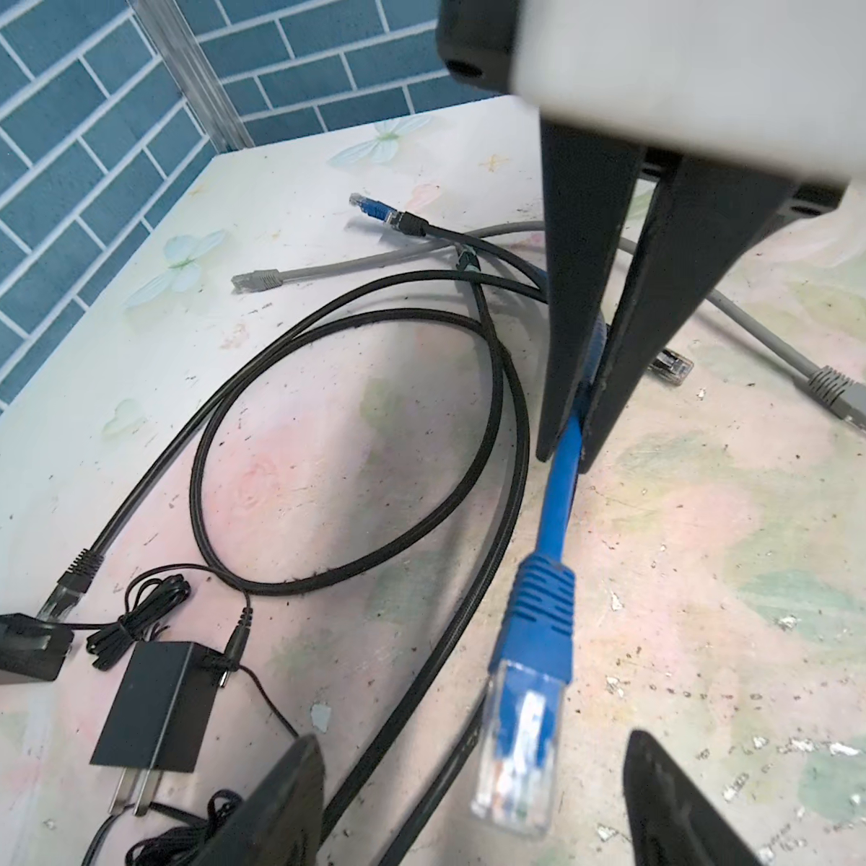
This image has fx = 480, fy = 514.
hand lateral shift for the plug at pixel x=162, y=705 = Left by 0.131 metres
fingers to the plug at pixel x=162, y=705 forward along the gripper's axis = 0.087 metres
